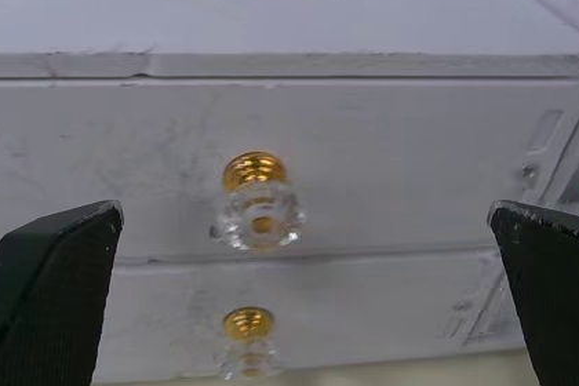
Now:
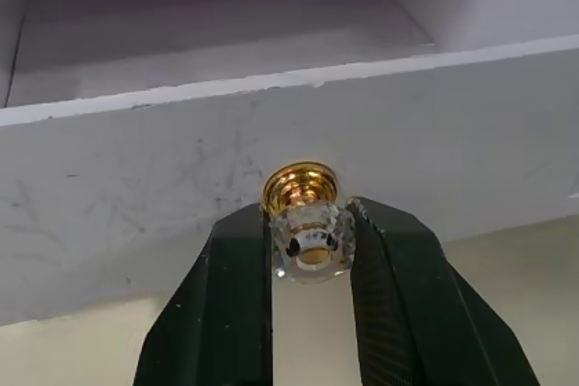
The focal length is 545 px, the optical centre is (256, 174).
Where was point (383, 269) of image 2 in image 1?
on the gripper
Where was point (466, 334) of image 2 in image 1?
on the gripper
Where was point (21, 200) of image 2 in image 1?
moved
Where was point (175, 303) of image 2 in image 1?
on the gripper
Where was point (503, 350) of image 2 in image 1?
on the gripper
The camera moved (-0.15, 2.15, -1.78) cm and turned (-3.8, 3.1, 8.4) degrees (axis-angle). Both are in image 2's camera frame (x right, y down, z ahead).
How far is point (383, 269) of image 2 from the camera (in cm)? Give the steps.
In image 1: it moves with the camera, so can't triangulate
Estimated depth ≈ 7.3 cm
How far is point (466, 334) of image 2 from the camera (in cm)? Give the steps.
In image 1: it moves with the camera, so can't triangulate
Estimated depth ≈ 6.2 cm
